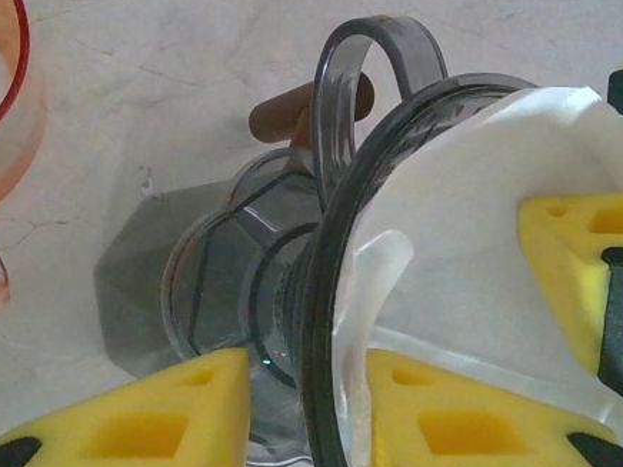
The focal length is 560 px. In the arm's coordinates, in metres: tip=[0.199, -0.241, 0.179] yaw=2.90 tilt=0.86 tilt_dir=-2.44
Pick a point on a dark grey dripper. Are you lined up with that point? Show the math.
Dark grey dripper: pixel (339, 236)
Going straight down, the gripper lands at: (302, 378)
Error right in the picture ≈ 0.003 m
Error up in the picture ≈ 0.023 m
Picture right, in the arm's axes = (cos(yaw), sin(yaw)) = (cos(2.90), sin(2.90)) = (-0.971, 0.239)
Picture up, in the arm's axes = (-sin(yaw), cos(yaw)) = (-0.239, -0.971)
Move = error right × picture right + error up × picture up = 0.003 × (-0.971, 0.239) + 0.023 × (-0.239, -0.971) = (-0.008, -0.022) m
Target = tip + move = (0.199, -0.241) + (-0.008, -0.022) = (0.191, -0.263) m
Length of the move = √((-0.008)² + (-0.022)²) = 0.023 m
Lined up (within 0.02 m)? 0.023 ≥ 0.02, so no
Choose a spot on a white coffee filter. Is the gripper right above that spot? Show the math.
White coffee filter: pixel (520, 179)
Going straight down, the gripper lands at: (302, 378)
Error right in the picture ≈ 0.060 m
Error up in the picture ≈ 0.040 m
Picture right, in the arm's axes = (cos(yaw), sin(yaw)) = (cos(2.90), sin(2.90)) = (-0.971, 0.239)
Picture up, in the arm's axes = (-sin(yaw), cos(yaw)) = (-0.239, -0.971)
Move = error right × picture right + error up × picture up = 0.060 × (-0.971, 0.239) + 0.040 × (-0.239, -0.971) = (-0.068, -0.025) m
Target = tip + move = (0.199, -0.241) + (-0.068, -0.025) = (0.131, -0.266) m
Length of the move = √((-0.068)² + (-0.025)²) = 0.072 m
Lined up (within 0.02 m)? 0.072 ≥ 0.02, so no
